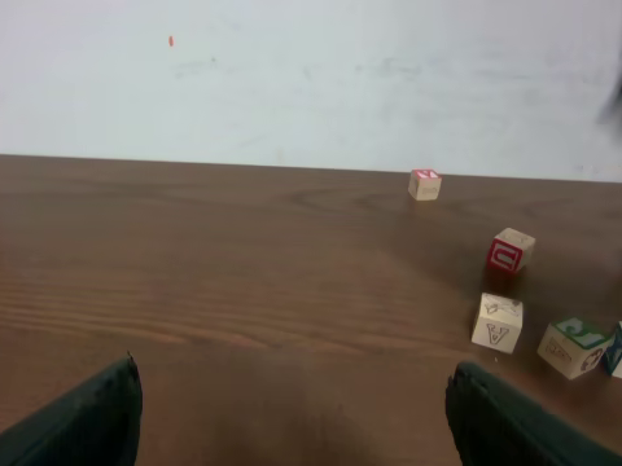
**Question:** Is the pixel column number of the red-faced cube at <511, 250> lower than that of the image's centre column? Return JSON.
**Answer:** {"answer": "no"}

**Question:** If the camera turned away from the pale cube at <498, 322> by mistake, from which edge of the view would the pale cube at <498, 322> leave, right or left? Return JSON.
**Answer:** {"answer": "right"}

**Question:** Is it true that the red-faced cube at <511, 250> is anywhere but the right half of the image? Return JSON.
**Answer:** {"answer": "no"}

